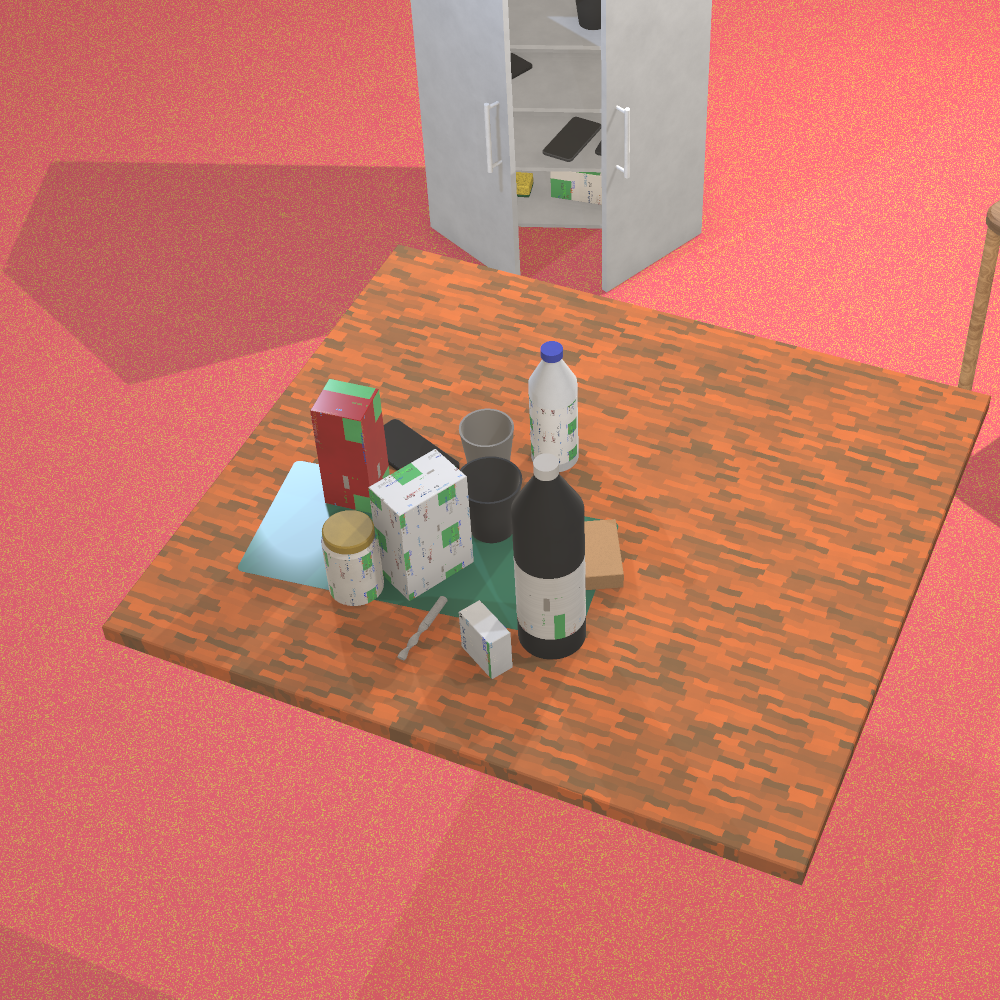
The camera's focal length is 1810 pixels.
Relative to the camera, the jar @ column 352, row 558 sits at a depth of 2.31 m.
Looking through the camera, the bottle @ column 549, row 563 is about 2.18 m away.
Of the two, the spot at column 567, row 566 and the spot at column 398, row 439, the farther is the spot at column 398, row 439.
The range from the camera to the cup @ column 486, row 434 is 2.53 m.
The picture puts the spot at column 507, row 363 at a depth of 2.71 m.
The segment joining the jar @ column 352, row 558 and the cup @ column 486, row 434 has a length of 0.32 m.
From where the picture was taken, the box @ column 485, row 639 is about 2.25 m away.
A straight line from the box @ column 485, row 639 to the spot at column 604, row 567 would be 0.22 m long.
